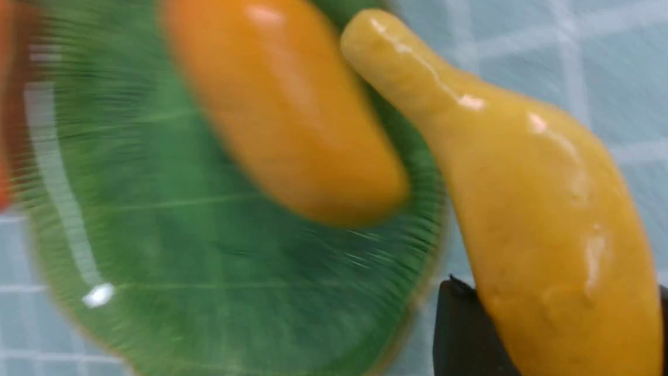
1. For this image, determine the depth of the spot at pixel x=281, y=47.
About 174 millimetres
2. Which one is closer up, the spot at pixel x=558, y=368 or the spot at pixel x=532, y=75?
The spot at pixel x=558, y=368
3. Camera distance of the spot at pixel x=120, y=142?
About 295 millimetres
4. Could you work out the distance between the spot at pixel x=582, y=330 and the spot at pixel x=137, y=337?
About 263 millimetres
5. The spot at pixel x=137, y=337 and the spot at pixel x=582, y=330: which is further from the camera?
The spot at pixel x=137, y=337
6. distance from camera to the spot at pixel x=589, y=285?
About 90 millimetres
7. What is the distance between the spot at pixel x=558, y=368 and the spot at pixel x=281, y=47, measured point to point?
About 127 millimetres
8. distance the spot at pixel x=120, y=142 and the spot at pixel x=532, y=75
About 215 millimetres
